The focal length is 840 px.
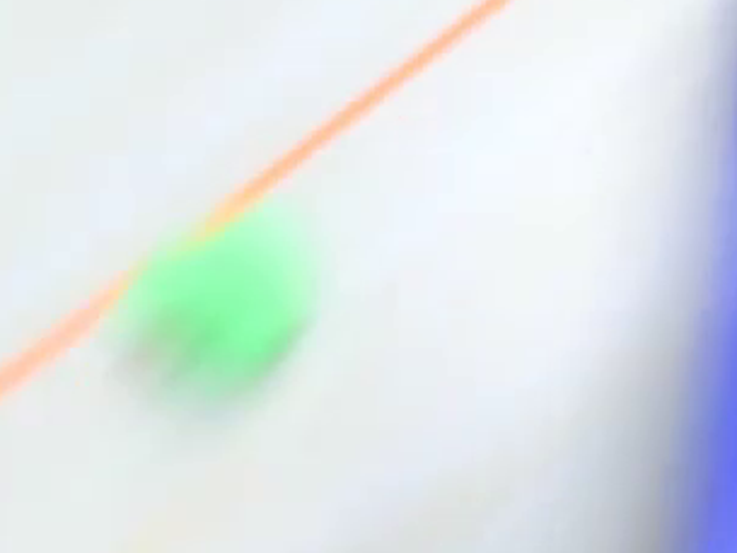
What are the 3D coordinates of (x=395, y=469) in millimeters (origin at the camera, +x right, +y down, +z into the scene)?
(9, 63, 272)

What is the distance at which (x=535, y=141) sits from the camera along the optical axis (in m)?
0.350

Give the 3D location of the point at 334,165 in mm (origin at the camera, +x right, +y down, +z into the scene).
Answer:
(-15, -45, 365)

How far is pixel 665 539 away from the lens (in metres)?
0.236

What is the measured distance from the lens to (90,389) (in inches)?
12.59

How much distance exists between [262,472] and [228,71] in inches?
7.68

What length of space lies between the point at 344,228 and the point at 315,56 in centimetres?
9.4

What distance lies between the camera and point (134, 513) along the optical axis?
282 mm

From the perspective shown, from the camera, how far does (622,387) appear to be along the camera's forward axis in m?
0.272

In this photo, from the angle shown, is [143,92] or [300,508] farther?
[143,92]

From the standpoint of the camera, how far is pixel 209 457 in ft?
0.953

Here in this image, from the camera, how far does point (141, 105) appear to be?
387 mm

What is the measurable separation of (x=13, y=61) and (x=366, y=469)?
0.876 feet

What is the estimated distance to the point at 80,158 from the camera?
375mm

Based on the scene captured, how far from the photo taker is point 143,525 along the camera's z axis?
0.278 metres

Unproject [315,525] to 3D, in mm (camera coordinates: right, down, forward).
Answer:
(-16, 80, 265)

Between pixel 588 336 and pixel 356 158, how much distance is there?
0.129 metres

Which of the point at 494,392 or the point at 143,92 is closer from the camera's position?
the point at 494,392

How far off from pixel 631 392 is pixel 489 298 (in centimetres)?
6.1

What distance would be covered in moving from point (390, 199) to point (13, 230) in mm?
162
